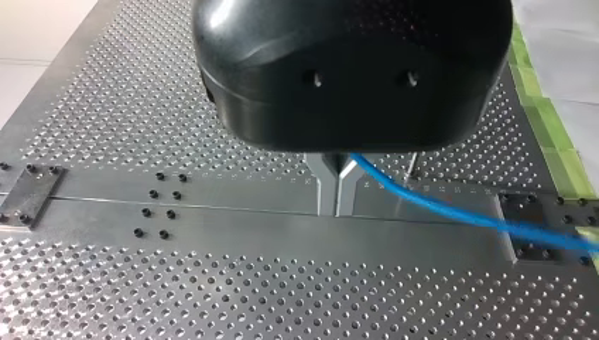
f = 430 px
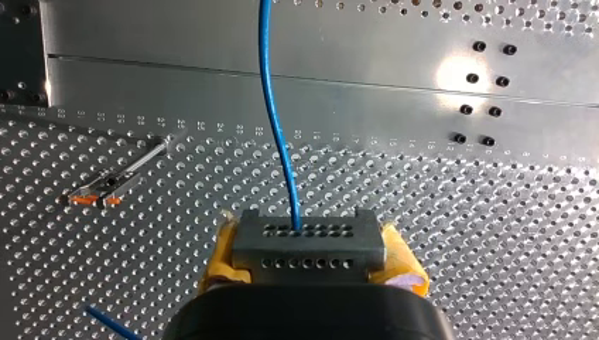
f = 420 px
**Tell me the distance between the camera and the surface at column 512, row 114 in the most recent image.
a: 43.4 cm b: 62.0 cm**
a

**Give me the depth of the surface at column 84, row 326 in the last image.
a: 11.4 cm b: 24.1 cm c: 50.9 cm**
c

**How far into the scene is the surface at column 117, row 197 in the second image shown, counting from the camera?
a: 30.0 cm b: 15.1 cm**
a

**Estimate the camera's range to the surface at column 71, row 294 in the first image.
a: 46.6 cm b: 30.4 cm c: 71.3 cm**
a

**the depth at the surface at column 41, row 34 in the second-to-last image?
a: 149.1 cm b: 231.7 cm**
a

